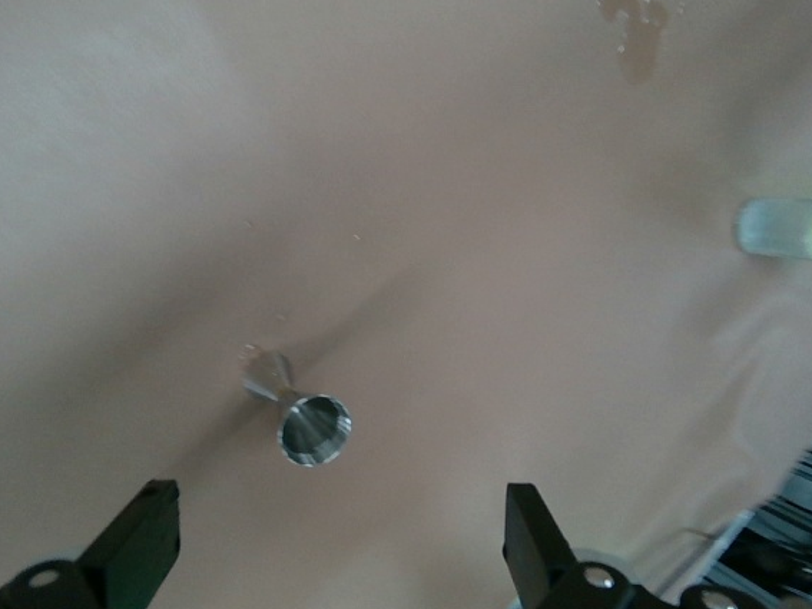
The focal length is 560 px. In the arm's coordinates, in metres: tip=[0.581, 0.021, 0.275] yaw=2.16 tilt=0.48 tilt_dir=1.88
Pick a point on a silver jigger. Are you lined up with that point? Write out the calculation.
Silver jigger: pixel (315, 424)
Where the gripper would land: (196, 295)
Error right in the image ≈ 0.052 m
Error up in the image ≈ -0.071 m
Image right, in the arm's axes = (cos(yaw), sin(yaw)) = (cos(2.16), sin(2.16)) = (-0.556, 0.831)
Image up, in the arm's axes = (-sin(yaw), cos(yaw)) = (-0.831, -0.556)
Move = error right × image right + error up × image up = 0.052 × (-0.556, 0.831) + (-0.071) × (-0.831, -0.556) = (0.030, 0.083) m
New position = tip + move = (0.581, 0.021) + (0.030, 0.083) = (0.611, 0.104) m
Distance to move = √(0.030² + 0.083²) = 0.088 m
Lined up (within 0.02 m)? 0.088 ≥ 0.02, so no
